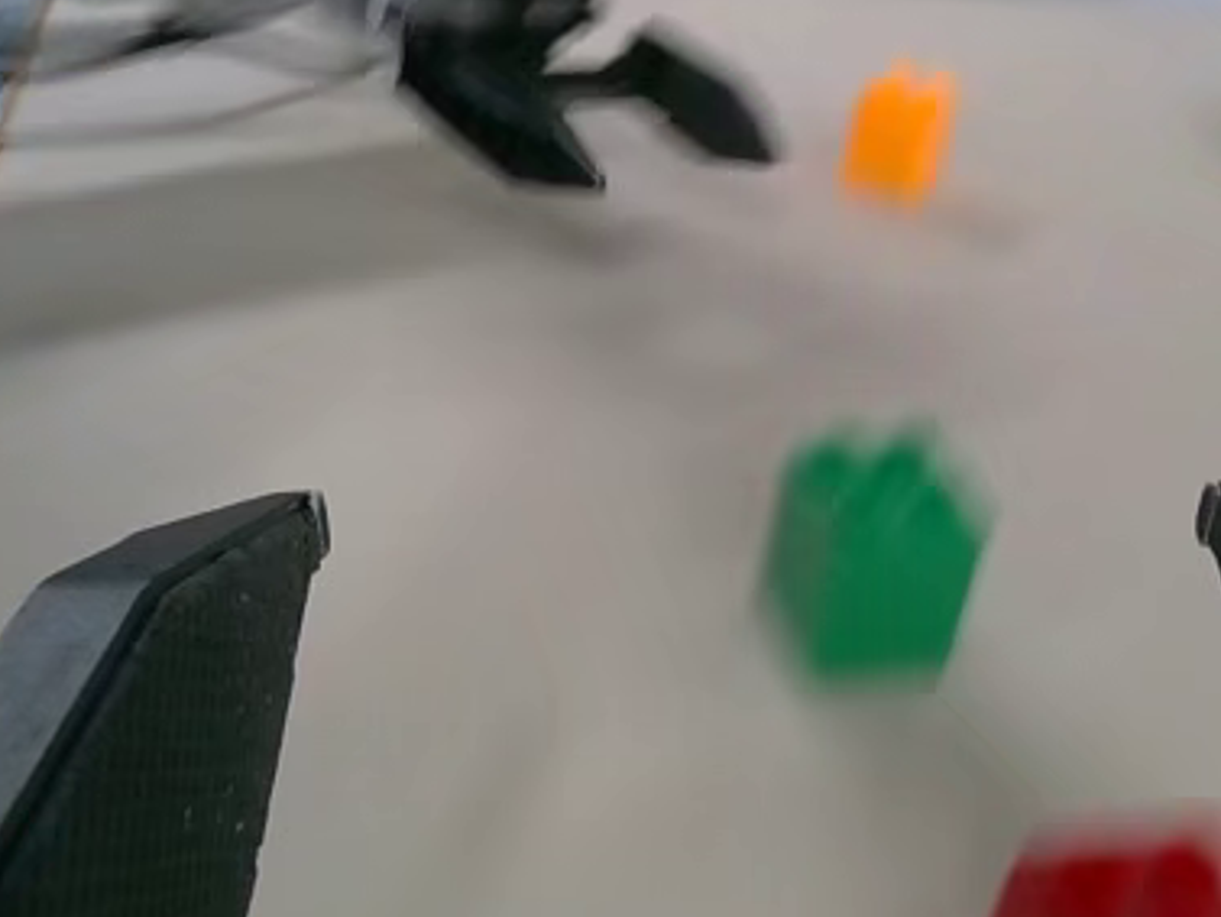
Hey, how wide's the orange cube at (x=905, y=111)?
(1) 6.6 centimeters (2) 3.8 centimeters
(2) 3.8 centimeters
